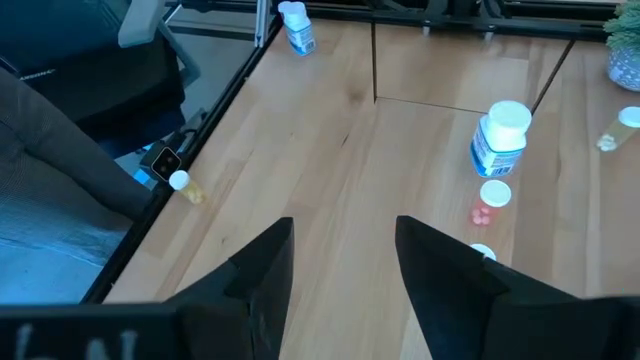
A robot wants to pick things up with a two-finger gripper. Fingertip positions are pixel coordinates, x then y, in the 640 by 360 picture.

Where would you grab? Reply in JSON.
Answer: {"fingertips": [[466, 195], [510, 218]]}

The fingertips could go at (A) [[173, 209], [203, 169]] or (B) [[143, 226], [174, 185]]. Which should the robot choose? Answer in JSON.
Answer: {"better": "A", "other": "slips"}

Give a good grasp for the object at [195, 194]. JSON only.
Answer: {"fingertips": [[169, 202], [207, 176]]}

